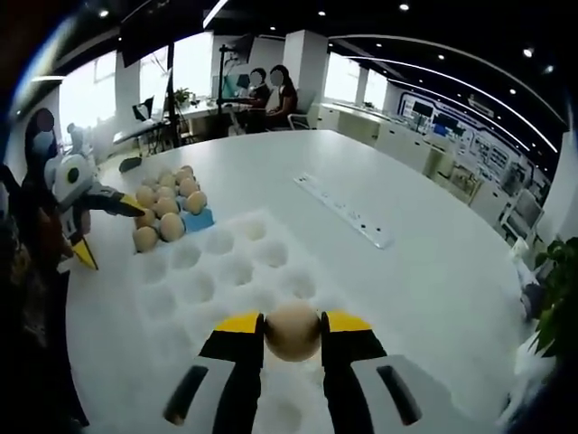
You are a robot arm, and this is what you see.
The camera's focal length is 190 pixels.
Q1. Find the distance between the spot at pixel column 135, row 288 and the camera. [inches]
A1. Approx. 6.6 in

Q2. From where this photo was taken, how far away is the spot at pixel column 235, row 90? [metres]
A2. Approx. 1.492 m

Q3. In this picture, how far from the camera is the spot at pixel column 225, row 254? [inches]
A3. Approx. 9.1 in

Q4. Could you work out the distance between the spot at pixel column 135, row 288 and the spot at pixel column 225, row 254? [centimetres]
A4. Approx. 13.5 cm

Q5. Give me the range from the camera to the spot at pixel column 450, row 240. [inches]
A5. Approx. 14.0 in

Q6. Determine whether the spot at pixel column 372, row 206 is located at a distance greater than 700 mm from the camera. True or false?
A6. False

